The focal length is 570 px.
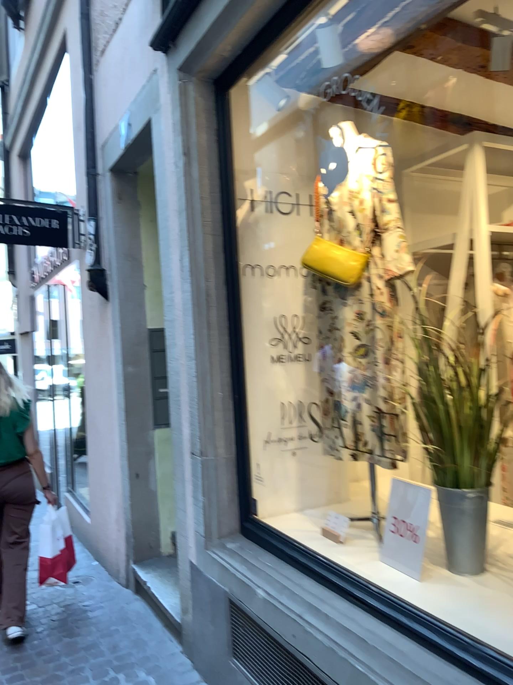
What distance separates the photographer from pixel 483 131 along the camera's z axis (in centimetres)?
344

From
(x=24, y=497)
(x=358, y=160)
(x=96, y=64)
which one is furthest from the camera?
(x=96, y=64)

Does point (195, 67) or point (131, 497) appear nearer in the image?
point (195, 67)

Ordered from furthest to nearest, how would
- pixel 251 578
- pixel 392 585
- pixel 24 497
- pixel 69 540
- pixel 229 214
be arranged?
1. pixel 69 540
2. pixel 24 497
3. pixel 229 214
4. pixel 251 578
5. pixel 392 585

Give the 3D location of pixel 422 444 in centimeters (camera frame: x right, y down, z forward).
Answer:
(64, 40, 222)

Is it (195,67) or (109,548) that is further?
(109,548)

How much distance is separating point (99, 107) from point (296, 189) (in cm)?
194

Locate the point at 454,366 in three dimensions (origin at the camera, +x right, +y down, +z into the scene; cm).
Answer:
(71, 9, 205)

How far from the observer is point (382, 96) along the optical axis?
3.14 metres

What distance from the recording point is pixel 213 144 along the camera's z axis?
252 cm

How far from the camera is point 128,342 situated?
3758 mm

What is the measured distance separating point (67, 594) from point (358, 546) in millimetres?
2358

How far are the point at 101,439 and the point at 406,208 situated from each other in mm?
2605

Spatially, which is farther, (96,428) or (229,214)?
(96,428)

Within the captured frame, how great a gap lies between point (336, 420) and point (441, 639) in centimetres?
108

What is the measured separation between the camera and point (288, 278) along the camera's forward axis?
271 centimetres

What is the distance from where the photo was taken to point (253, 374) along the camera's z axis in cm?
265

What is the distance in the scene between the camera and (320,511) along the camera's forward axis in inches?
106

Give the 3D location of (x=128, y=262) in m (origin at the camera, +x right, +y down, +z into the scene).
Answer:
(-0.84, -0.51, 3.69)

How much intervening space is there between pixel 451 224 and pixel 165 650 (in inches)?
115

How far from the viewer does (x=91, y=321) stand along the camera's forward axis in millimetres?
4336

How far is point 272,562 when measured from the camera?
2.16m

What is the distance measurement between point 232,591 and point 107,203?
2.55 meters
